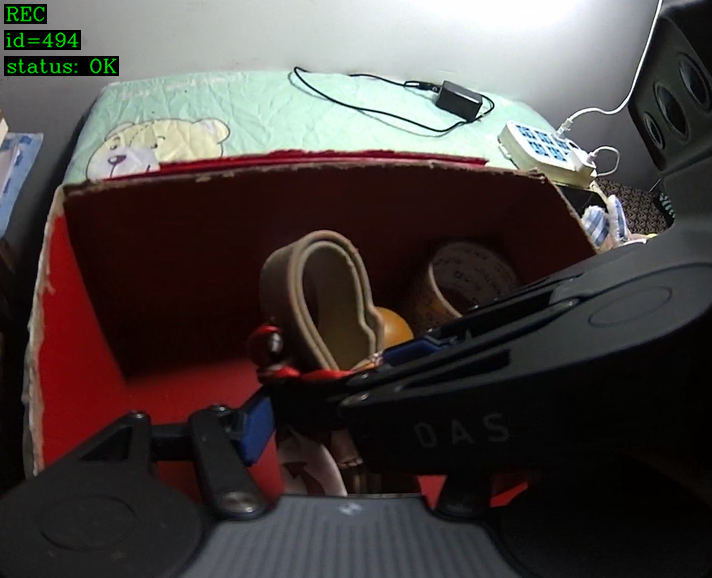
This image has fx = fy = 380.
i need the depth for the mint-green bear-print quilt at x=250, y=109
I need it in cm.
about 41.2 centimetres
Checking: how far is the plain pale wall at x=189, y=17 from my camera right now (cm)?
about 36.7 centimetres
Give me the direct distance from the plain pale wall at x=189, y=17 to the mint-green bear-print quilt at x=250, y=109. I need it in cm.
about 17.1 centimetres
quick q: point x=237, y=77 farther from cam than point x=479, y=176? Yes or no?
yes
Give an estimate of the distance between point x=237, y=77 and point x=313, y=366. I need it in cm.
about 47.6 centimetres
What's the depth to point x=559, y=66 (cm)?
about 59.7 centimetres
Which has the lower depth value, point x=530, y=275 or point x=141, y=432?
point x=141, y=432
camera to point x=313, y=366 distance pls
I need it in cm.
about 13.4 centimetres
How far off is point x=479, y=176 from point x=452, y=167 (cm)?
about 2.7 centimetres
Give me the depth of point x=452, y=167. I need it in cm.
about 20.8 centimetres
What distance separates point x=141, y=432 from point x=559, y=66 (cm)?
about 85.7 centimetres
